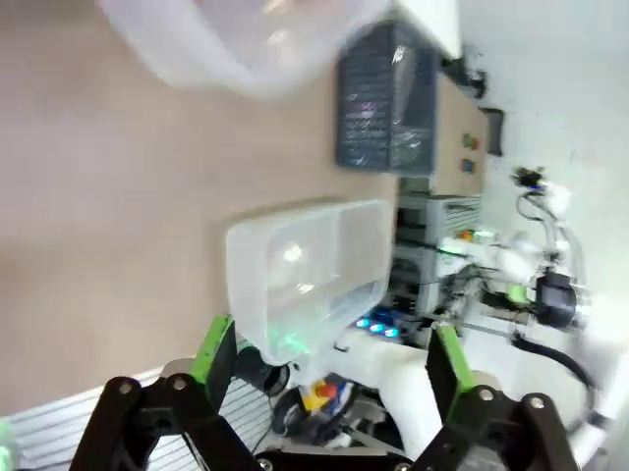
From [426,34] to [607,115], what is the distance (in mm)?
2541

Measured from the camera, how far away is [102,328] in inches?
14.52

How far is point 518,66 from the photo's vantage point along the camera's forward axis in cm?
266.3

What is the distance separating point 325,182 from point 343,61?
0.781ft

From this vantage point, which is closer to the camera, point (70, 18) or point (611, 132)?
point (70, 18)

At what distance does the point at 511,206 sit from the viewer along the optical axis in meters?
2.90

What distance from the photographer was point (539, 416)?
82 millimetres

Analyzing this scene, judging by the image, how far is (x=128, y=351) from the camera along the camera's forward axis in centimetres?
39.9

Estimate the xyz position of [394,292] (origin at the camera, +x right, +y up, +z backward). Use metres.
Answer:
(0.475, -0.310, -2.069)

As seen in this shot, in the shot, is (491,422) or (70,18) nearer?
(491,422)

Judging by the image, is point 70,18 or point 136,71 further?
point 136,71

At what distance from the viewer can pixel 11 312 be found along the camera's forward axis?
0.902 feet

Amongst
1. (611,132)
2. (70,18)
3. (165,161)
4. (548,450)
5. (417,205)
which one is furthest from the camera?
(611,132)

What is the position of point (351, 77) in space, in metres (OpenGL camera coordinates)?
(0.068, 0.303, -0.610)

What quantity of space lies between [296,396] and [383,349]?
35.1cm

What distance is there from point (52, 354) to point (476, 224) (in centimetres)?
249.7

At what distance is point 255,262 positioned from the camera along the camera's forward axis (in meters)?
0.45

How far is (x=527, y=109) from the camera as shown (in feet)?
8.85

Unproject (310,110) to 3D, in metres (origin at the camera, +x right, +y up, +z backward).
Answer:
(-0.008, 0.231, -0.603)

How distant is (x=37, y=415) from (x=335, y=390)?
0.74 metres

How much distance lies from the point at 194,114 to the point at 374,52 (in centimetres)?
34.4

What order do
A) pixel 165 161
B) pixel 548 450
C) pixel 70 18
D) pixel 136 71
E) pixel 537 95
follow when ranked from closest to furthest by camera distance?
1. pixel 548 450
2. pixel 70 18
3. pixel 136 71
4. pixel 165 161
5. pixel 537 95

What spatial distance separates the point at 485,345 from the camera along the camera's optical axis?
164.8cm
